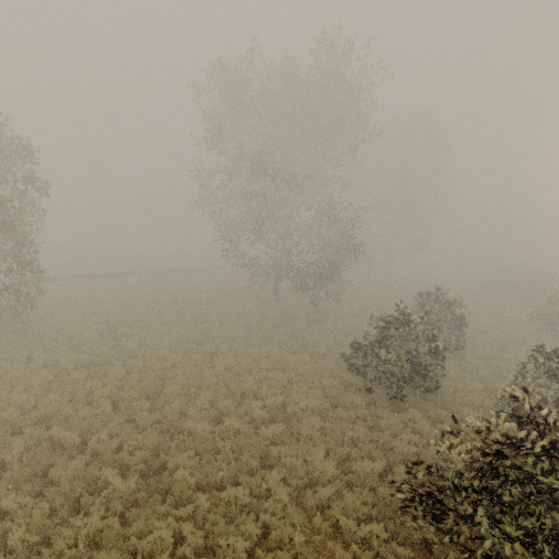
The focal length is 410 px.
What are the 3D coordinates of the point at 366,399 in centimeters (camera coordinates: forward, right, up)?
(1488, 315, -447)

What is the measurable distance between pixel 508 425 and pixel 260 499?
5400 millimetres

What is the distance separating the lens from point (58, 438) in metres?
10.8

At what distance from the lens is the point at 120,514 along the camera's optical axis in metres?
8.33

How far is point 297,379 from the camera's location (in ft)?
55.1

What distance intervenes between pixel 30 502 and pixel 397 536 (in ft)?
26.4

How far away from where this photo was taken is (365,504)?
9420 millimetres

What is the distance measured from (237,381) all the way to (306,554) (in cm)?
873

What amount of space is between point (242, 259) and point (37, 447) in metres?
18.8

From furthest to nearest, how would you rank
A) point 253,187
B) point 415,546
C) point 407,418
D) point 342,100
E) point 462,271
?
point 462,271 → point 342,100 → point 253,187 → point 407,418 → point 415,546

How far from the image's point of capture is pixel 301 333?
23668mm

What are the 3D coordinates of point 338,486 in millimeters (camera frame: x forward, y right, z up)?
(9469, 1408, -5017)

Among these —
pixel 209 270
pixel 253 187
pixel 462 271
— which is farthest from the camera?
pixel 462 271

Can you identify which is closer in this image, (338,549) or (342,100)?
(338,549)

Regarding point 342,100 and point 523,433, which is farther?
point 342,100

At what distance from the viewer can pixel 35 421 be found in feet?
38.1

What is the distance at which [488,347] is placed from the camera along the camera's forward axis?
23.4 metres

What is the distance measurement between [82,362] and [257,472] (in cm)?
1047

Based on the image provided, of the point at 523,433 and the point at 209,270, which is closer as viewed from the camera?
the point at 523,433

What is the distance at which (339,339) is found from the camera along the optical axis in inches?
922

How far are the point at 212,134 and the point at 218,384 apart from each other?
56.4ft
